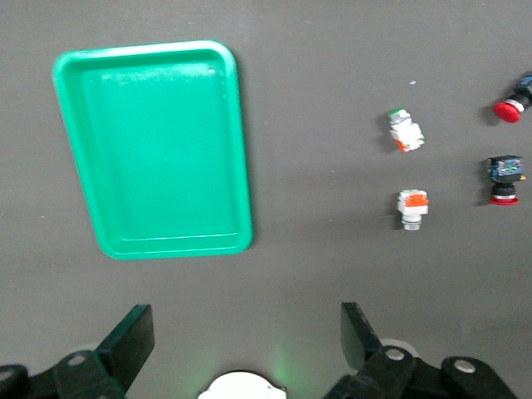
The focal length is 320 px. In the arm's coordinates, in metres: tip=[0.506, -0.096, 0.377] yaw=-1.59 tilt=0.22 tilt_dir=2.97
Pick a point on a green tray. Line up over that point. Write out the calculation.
Green tray: at (152, 116)
Spot straight below the gripper: (269, 171)
Error right in the image ~ -0.180 m
Error up in the image ~ 0.092 m
Image right, in the arm's axes = (cos(yaw), sin(yaw)) = (cos(-1.59), sin(-1.59)) = (-0.019, -1.000)
Image up, in the arm's axes = (-sin(yaw), cos(yaw)) = (1.000, -0.019)
Move = error right * image right + error up * image up = -0.180 * (-0.019, -1.000) + 0.092 * (1.000, -0.019) = (0.095, 0.178) m
Target = tip + move = (0.506, -0.096) + (0.095, 0.178) = (0.601, 0.082) m
Length of the move = sqrt(0.095**2 + 0.178**2) = 0.202 m
Already lined up (within 0.02 m)? 0.202 >= 0.02, so no
